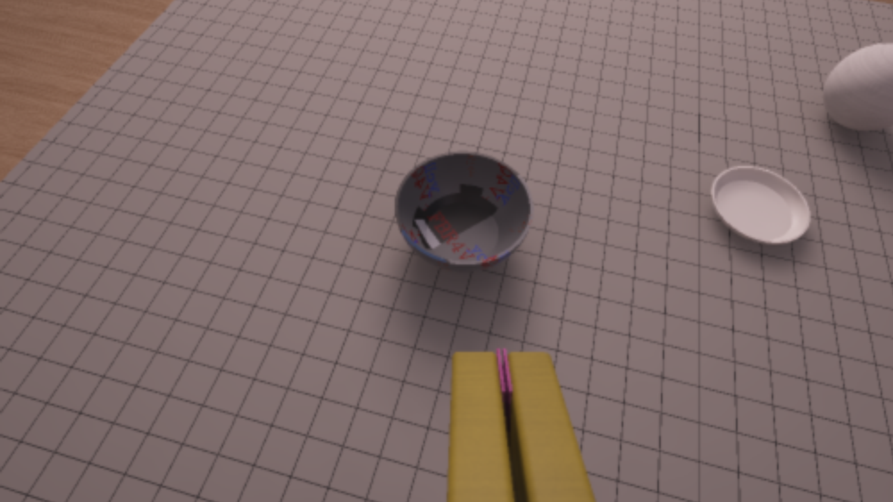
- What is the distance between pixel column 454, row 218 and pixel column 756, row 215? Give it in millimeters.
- 225 millimetres
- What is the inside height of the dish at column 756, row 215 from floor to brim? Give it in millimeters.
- 8 millimetres
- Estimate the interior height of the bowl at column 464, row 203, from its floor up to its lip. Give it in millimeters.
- 33 millimetres
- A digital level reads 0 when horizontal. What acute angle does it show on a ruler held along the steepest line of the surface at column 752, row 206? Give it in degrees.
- 0°
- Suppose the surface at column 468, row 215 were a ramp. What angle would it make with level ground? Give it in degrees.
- 0°
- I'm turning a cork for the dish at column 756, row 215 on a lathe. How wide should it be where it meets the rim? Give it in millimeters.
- 66 millimetres
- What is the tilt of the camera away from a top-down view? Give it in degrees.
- 31°
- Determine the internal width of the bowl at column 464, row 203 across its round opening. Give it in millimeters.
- 86 millimetres
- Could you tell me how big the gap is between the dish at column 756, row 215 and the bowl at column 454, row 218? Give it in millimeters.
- 143 millimetres
